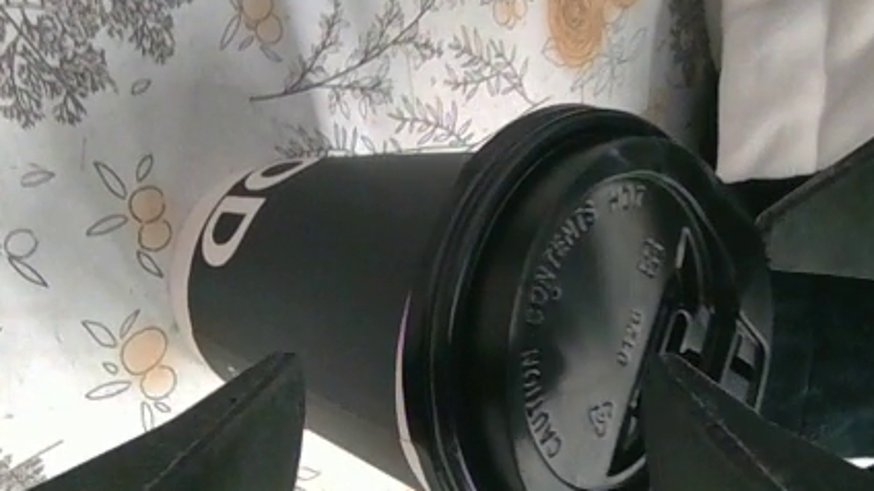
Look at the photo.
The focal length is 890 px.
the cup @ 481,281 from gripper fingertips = 14 millimeters
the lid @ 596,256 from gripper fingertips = 29 millimeters
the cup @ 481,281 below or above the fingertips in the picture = above
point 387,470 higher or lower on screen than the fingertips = lower
